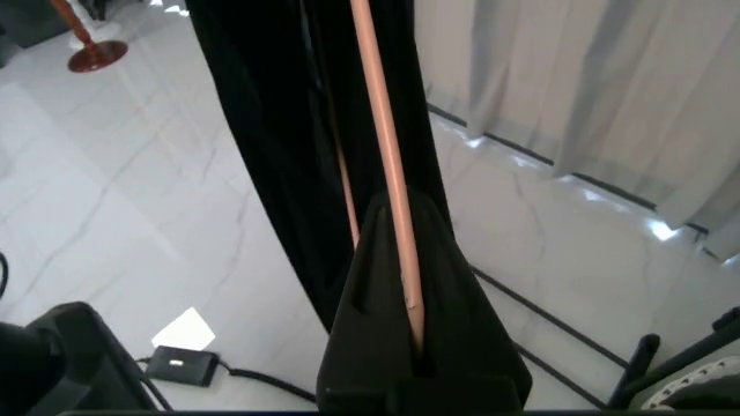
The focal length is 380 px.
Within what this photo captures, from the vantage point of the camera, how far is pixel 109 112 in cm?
212.3

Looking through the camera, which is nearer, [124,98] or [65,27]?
[124,98]

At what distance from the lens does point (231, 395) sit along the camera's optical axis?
1106mm

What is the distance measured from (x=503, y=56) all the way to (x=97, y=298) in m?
1.755

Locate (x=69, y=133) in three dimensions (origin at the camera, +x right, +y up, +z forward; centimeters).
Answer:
(-163.0, 41.4, 203.3)

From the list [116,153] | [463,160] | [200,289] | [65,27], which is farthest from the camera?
[65,27]

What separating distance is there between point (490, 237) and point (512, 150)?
46.0 centimetres

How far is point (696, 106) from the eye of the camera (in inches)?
42.84

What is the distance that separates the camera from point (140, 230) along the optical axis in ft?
5.067

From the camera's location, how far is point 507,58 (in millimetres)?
1419

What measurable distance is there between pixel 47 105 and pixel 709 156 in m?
3.215

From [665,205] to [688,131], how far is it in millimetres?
263

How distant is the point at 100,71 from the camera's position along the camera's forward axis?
8.008 feet

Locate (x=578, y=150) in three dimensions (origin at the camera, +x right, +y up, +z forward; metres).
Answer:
(0.792, 0.216, 1.388)

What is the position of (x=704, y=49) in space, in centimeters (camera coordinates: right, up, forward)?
(91.0, 42.9, 99.1)

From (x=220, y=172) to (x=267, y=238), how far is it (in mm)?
476

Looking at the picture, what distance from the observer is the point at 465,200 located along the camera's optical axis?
1483 millimetres

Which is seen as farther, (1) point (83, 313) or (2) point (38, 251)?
(2) point (38, 251)

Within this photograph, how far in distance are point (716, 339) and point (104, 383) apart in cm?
94.1

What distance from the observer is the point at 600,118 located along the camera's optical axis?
4.240ft

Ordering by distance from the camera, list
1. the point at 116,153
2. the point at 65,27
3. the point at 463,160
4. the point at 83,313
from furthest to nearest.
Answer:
1. the point at 65,27
2. the point at 116,153
3. the point at 463,160
4. the point at 83,313

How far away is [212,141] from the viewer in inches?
73.07

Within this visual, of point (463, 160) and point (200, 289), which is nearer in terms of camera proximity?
point (200, 289)
